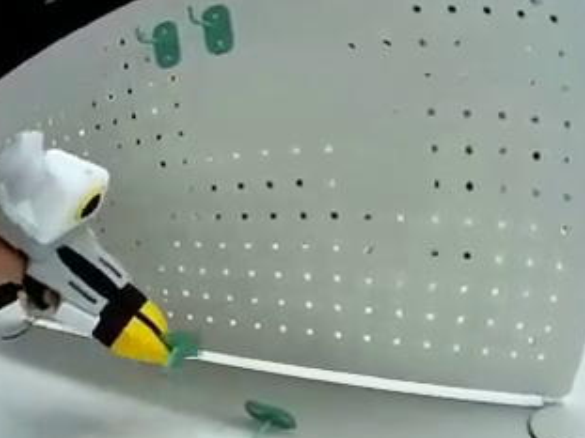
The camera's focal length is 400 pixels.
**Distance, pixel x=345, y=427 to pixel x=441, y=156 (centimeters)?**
approximately 21.7 cm

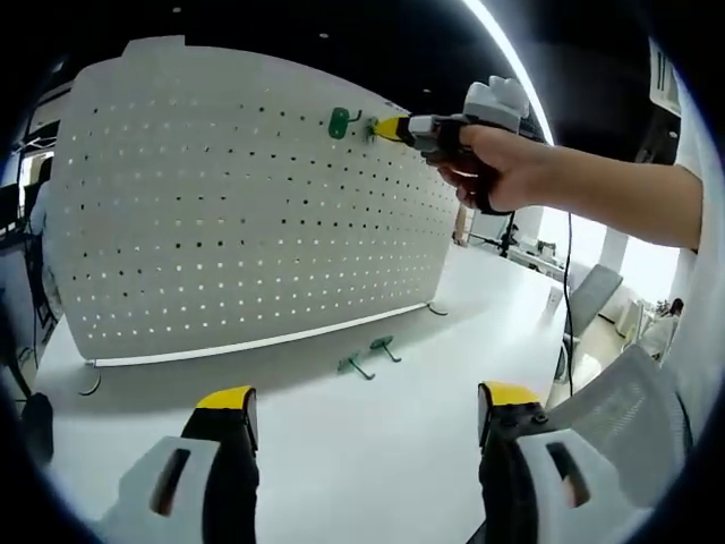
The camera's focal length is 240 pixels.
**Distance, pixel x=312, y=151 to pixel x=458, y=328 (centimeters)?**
approximately 44.4 cm

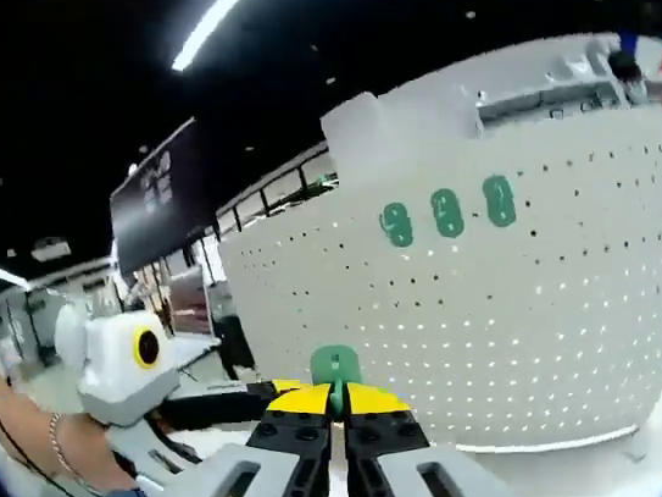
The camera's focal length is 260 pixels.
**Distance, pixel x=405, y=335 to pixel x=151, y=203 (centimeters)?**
approximately 81.1 cm

